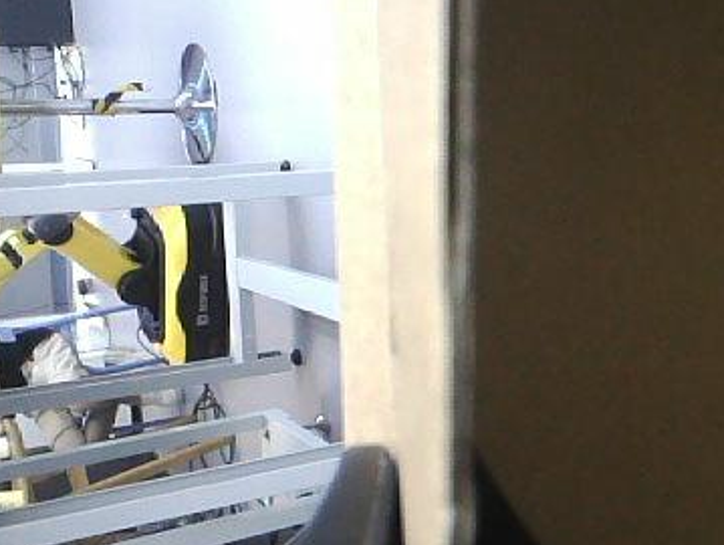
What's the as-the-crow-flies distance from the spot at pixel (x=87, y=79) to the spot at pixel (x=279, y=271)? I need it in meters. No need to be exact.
approximately 2.11 m
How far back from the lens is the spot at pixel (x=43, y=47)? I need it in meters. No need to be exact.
approximately 5.22 m
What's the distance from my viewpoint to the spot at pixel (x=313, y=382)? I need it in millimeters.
approximately 4152 mm
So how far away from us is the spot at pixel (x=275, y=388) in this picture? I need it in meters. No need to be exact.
approximately 4.53 m
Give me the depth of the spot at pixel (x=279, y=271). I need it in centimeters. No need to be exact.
approximately 376 cm
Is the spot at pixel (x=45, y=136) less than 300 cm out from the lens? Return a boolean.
false
